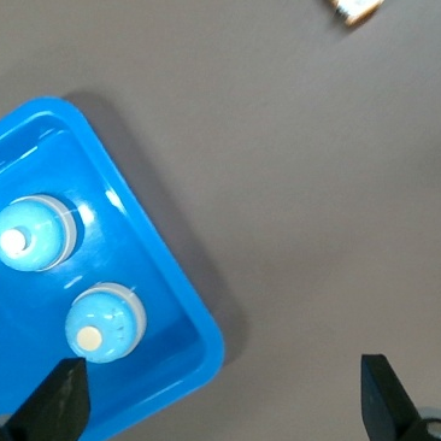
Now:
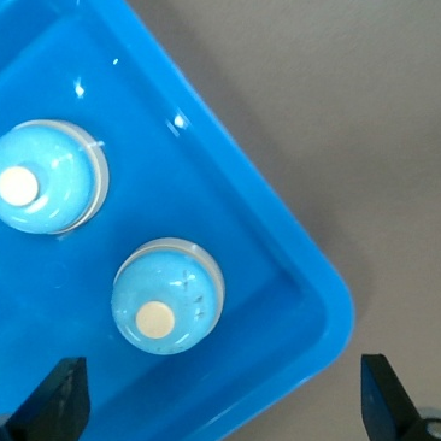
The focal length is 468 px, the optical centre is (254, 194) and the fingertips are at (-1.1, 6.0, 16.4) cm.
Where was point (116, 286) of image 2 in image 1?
[70, 312]
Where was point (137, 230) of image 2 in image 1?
[91, 275]
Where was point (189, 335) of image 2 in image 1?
[114, 351]
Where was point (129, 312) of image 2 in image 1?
[74, 331]
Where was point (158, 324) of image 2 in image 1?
[90, 342]
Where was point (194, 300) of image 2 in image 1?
[117, 328]
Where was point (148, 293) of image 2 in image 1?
[88, 320]
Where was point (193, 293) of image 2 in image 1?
[117, 323]
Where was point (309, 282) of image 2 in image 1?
[195, 327]
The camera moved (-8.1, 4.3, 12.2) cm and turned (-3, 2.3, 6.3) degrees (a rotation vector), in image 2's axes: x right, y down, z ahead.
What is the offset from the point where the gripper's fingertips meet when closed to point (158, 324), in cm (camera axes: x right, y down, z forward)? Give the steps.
Match in image 1: (90, 342)
Lens distortion: small
With the camera's turn undone = (90, 342) rotated by (3, -2.3, -6.3) degrees = (87, 335)
Disparity in x = 87 - 158 = -71 px
Pixels from centre = 87 - 254 = -167 px
Depth = (focal length × move right - pixels from centre × move ahead) / disparity = (468 × (-8.1) - (-167) × 12.2) / (-71) = (-3790.8 - (-2037.4)) / (-71) = -1753.4 / (-71) = 24.7 cm
Right of the camera = (x - centre x) × depth / focal length = (158 - 254) × 24.7 / 468 = -5.1 cm
Down from the camera = (y - centre y) × depth / focal length = (324 - 194) × 24.7 / 468 = 6.9 cm
From the fingertips = (right, down, depth) - fingertips = (-5.1, 6.9, 24.7) - (-1.1, 6.0, 16.4) = (-4.0, 0.9, 8.3) cm
Between the fingers? no
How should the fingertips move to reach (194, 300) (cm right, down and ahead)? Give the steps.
Match in image 1: (117, 328)
Lens distortion: small
With the camera's turn undone = (117, 328) rotated by (3, -2.3, -6.3) degrees = (113, 318)
Disparity in x = 113 - 194 = -81 px
Pixels from centre = 113 - 254 = -141 px
Depth = (focal length × move right - pixels from centre × move ahead) / disparity = (468 × (-8.1) - (-141) × 12.2) / (-81) = (-3790.8 - (-1720.2)) / (-81) = -2070.6 / (-81) = 25.6 cm
Right of the camera = (x - centre x) × depth / focal length = (194 - 254) × 25.6 / 468 = -3.3 cm
Down from the camera = (y - centre y) × depth / focal length = (300 - 194) × 25.6 / 468 = 5.8 cm
From the fingertips = (right, down, depth) - fingertips = (-3.3, 5.8, 25.6) - (-1.1, 6.0, 16.4) = (-2.2, -0.2, 9.2) cm
Between the fingers? no
